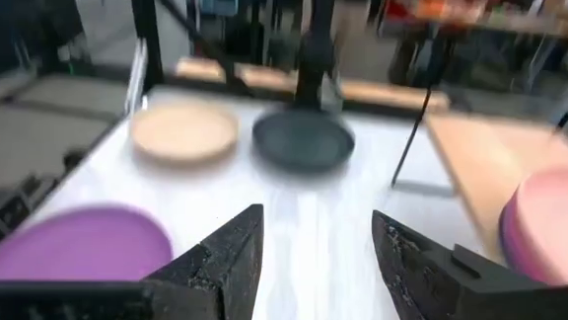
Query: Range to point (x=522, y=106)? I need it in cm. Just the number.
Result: 271.8
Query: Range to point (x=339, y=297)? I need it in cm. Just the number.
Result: 37.2
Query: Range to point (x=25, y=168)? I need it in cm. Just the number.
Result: 154.2
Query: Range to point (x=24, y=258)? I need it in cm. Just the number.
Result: 34.6
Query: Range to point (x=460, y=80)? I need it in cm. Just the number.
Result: 273.5
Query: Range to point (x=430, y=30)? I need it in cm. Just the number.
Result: 264.2
